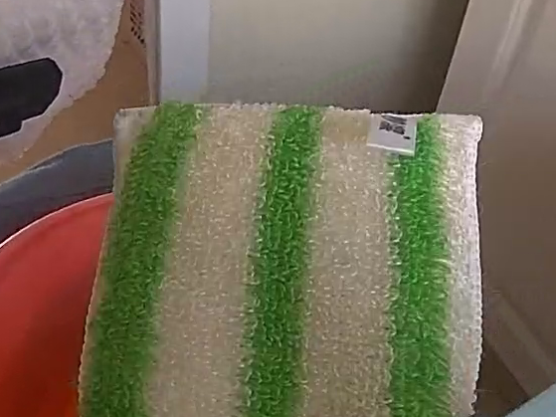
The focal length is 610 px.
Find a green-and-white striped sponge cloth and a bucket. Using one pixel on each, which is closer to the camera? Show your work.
Green-and-white striped sponge cloth: at (286, 319), depth ≈ 12.2 cm
Bucket: at (0, 378), depth ≈ 31.6 cm
Comparison: 12.2 < 31.6
Closer: green-and-white striped sponge cloth
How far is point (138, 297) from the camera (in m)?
0.126
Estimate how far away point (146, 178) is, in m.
0.143
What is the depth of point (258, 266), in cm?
12.9
